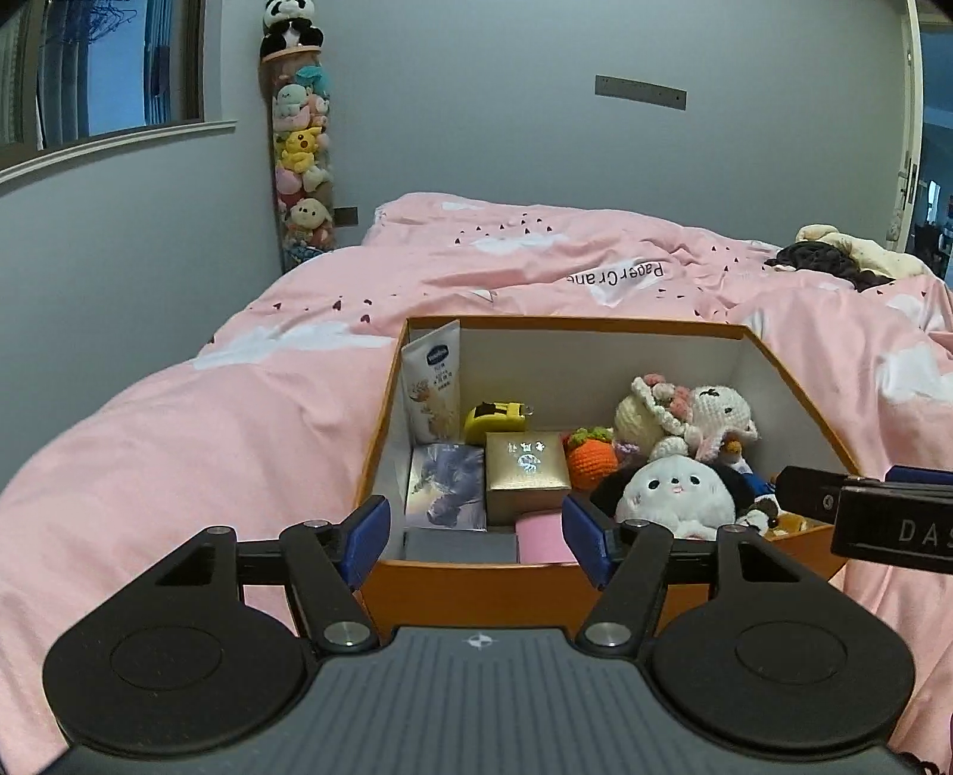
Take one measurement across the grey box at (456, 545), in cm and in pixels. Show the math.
Real size ~ 7.2 cm
Endpoints: (403, 545), (516, 546)
Size in the image = sqrt((516 - 403)**2 + (546 - 545)**2) = 113 px
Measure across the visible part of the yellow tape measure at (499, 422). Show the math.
Real size ~ 5.0 cm
Endpoints: (463, 424), (527, 421)
Size in the image = sqrt((527 - 463)**2 + (424 - 421)**2) = 64 px
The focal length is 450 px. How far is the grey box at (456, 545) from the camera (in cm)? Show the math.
Distance = focal length * real size / size in the image = 450 * 7.2 / 113 = 28.7 cm
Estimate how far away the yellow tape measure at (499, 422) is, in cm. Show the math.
Distance = focal length * real size / size in the image = 450 * 5.0 / 64 = 35.2 cm
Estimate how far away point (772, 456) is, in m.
0.31
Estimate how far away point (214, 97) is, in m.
1.19
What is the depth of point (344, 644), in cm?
5.8
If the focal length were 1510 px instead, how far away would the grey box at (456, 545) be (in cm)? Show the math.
Distance = focal length * real size / size in the image = 1510 * 7.2 / 113 = 96.2 cm
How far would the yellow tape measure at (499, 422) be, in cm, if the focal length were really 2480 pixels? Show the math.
Distance = focal length * real size / size in the image = 2480 * 5.0 / 64 = 193.8 cm
